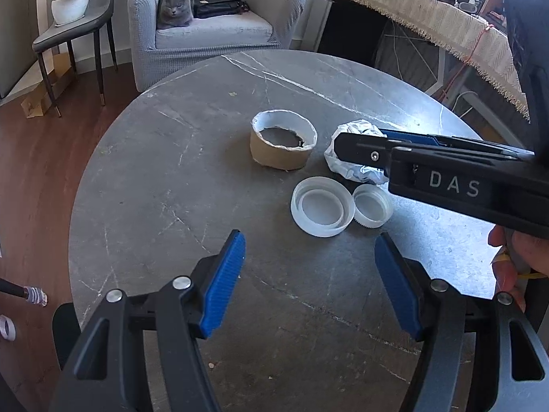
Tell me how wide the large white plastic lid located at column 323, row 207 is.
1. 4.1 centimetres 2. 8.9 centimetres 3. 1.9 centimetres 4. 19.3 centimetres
1

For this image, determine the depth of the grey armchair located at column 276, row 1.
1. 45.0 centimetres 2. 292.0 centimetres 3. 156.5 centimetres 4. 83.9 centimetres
4

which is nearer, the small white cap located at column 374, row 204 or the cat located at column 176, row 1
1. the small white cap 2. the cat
1

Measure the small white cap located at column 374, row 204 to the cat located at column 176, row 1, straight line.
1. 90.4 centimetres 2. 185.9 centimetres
1

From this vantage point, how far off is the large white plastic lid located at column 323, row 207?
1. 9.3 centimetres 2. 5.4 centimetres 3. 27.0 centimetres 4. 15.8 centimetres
4

